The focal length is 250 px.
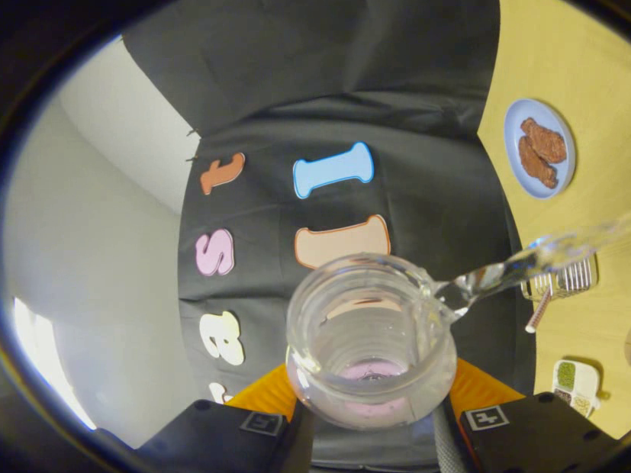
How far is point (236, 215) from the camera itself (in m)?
1.019

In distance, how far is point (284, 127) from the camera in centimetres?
95.3

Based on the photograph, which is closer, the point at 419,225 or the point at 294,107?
the point at 419,225

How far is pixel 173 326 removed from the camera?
158.3 centimetres

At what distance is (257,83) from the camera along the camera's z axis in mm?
721

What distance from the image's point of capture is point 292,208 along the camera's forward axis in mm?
894

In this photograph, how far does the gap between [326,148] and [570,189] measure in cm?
81.2

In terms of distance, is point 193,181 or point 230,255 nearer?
point 230,255

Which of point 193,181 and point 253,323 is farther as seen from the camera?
point 193,181

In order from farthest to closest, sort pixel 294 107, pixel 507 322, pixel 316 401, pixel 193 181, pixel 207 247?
pixel 193 181
pixel 207 247
pixel 294 107
pixel 507 322
pixel 316 401

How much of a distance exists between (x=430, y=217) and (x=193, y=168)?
1.308 metres

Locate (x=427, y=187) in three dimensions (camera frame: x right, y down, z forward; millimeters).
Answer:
(328, -177, 686)

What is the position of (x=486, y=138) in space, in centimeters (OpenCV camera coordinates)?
(45.6, -33.6, 53.5)

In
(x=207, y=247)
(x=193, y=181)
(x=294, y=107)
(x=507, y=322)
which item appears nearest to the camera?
(x=507, y=322)

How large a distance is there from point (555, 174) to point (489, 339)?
517mm

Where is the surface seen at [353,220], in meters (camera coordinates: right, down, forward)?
(0.116, -0.059, 0.768)

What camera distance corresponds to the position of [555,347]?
0.263 m

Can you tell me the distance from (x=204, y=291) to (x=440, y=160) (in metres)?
1.064

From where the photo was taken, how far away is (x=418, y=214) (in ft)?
2.215

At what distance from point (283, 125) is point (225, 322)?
3.017 ft

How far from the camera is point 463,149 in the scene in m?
0.651

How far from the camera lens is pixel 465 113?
0.644m

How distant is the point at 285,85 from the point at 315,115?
7.93 inches
